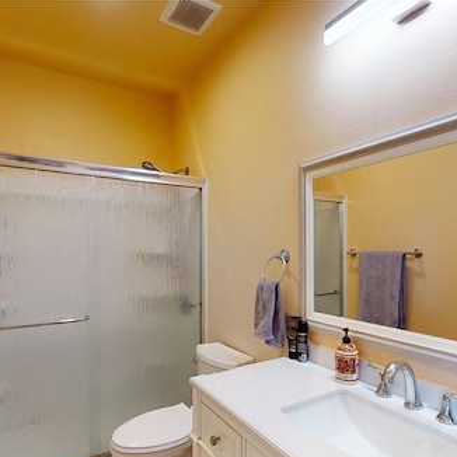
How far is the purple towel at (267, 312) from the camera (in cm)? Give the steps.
Edge pixels: (269, 279), (269, 346)
Actual span ≈ 30.2 cm
Apparent span = 346 - 279 = 67 px
Focal length ≈ 350 px
Depth = focal length * actual span / apparent span = 350 * 30.2 / 67 = 157.8 cm
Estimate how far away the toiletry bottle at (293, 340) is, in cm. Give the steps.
Edge pixels: (293, 315), (293, 359)
Actual span ≈ 19.2 cm
Apparent span = 359 - 315 = 44 px
Depth = focal length * actual span / apparent span = 350 * 19.2 / 44 = 152.7 cm
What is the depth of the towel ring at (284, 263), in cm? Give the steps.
Edge pixels: (285, 249), (276, 280)
Actual span ≈ 15.2 cm
Apparent span = sqrt((285 - 276)^2 + (280 - 249)^2) = 32 px
Depth = focal length * actual span / apparent span = 350 * 15.2 / 32 = 166.2 cm
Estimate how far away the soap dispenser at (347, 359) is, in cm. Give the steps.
Edge pixels: (347, 328), (347, 383)
Actual span ≈ 19.4 cm
Apparent span = 383 - 328 = 55 px
Depth = focal length * actual span / apparent span = 350 * 19.4 / 55 = 123.5 cm
